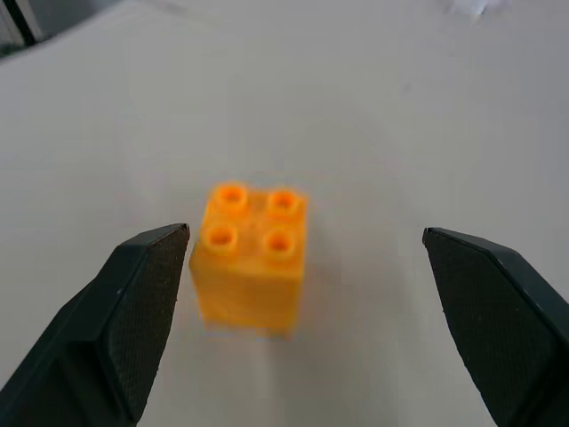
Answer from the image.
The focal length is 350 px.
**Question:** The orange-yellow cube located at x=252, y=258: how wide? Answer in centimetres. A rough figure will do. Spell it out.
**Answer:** Three centimetres.

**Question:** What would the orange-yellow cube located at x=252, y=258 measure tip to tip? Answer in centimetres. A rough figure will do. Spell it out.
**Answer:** Five centimetres.

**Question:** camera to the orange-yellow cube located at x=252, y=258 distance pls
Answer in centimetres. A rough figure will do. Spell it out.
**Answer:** Ten centimetres.

